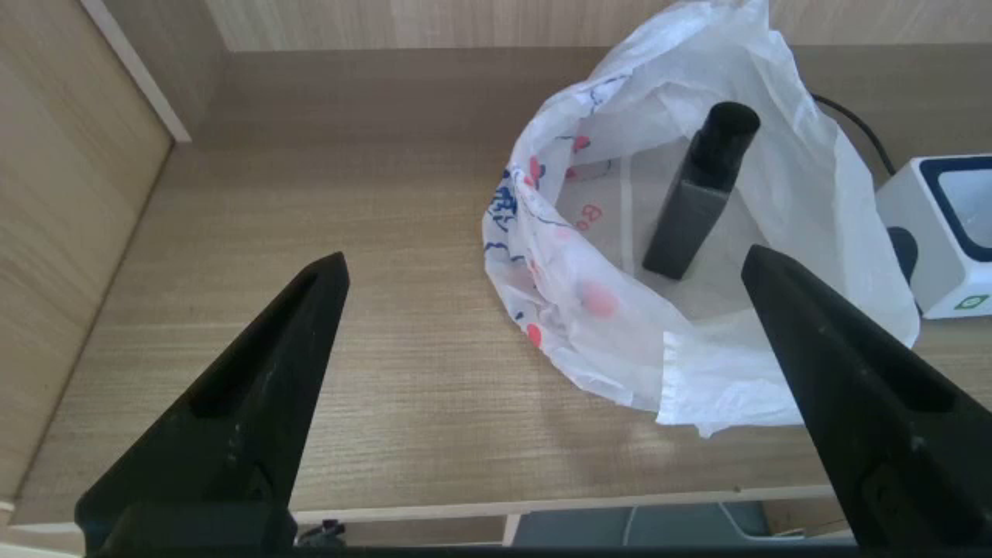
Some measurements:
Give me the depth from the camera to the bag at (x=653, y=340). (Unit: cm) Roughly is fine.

28

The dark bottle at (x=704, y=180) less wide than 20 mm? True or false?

False.

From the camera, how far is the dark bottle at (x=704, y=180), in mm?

311

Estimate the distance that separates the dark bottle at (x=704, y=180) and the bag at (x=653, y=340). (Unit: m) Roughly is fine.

0.11

